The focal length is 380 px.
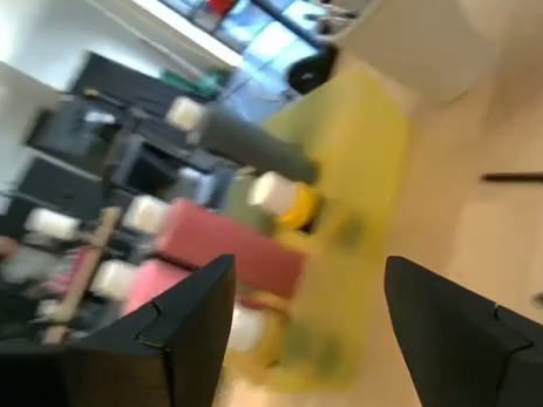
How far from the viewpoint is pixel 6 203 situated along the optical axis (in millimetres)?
2933

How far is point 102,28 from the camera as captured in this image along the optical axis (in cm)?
357.0

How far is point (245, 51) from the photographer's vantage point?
382.2 centimetres

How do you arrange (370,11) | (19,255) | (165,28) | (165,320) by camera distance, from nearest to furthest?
1. (165,320)
2. (370,11)
3. (19,255)
4. (165,28)

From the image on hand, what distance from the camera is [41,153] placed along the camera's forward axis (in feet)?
9.912

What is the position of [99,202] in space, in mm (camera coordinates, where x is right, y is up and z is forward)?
(-1373, 9, 3021)

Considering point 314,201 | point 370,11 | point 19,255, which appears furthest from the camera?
point 19,255

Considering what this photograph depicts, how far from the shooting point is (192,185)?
346.9 cm

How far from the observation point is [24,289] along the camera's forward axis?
2954 mm

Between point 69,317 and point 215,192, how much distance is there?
149.8cm

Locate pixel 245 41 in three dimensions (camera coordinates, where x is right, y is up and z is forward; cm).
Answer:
(-25.2, 157.6, 369.7)

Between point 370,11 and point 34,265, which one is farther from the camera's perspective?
point 34,265

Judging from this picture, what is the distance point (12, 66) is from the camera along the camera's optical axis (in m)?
3.285

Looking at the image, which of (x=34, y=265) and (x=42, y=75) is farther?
(x=42, y=75)

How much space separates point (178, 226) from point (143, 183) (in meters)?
2.956

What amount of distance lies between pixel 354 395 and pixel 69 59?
3999mm

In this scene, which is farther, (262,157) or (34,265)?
(34,265)

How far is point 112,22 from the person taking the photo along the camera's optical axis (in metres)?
3.604

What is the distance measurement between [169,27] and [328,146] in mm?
3887

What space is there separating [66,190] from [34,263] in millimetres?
623

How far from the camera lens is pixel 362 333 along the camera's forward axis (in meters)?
0.273

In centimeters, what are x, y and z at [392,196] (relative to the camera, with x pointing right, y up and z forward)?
(9.7, 0.6, 30.6)

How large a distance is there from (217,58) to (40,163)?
76.45 inches
